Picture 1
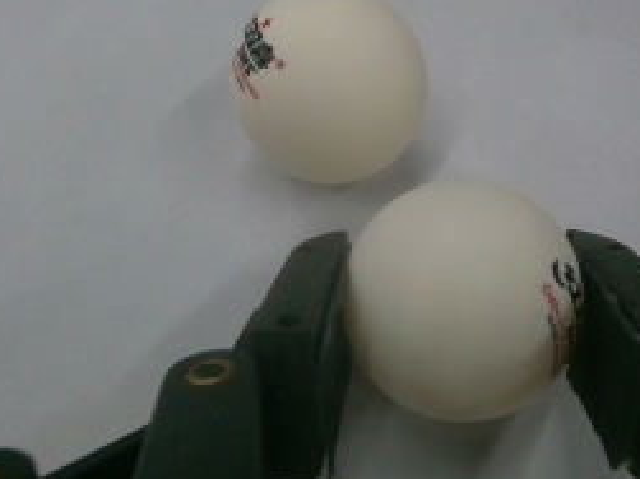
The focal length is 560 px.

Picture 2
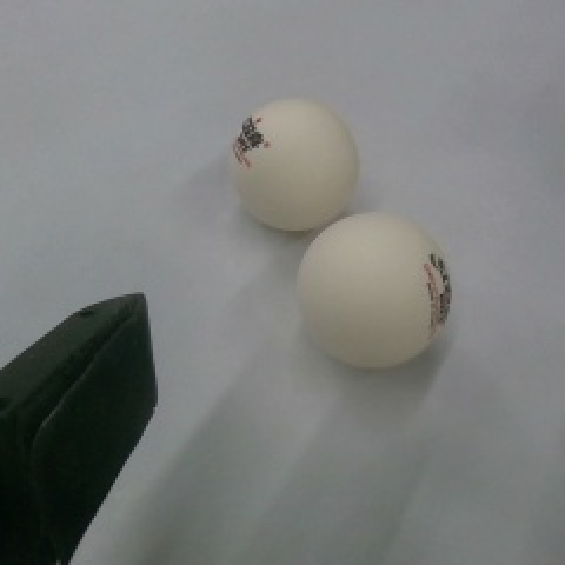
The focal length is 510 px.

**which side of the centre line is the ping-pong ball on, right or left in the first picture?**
Right.

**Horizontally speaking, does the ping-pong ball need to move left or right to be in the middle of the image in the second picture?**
Left.

